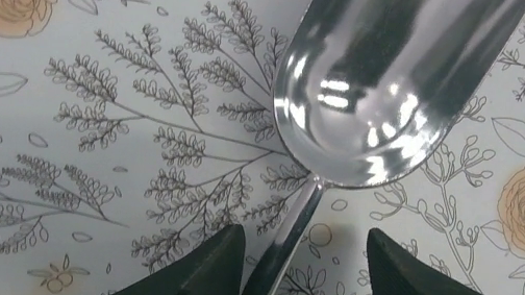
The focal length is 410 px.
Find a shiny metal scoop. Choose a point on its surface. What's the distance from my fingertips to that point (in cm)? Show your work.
Where the fingertips would meet: pixel (302, 234), depth ≈ 14.9 cm
Shiny metal scoop: pixel (415, 11), depth ≈ 12.2 cm
Ahead = object depth − fingertip depth = 12.2 − 14.9 = -2.7 cm
Right of the fingertips ≈ 3.4 cm
Down from the fingertips ≈ -7.0 cm
Total distance = √(ahead² + right² + down²) = √((-2.7)² + 3.4² + (-7.0)²) = 8.2 cm
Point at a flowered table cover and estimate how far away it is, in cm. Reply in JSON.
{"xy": [132, 46], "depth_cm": 14.9}
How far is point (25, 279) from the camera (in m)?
0.141
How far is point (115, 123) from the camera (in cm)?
14.7
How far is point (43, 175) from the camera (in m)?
0.142
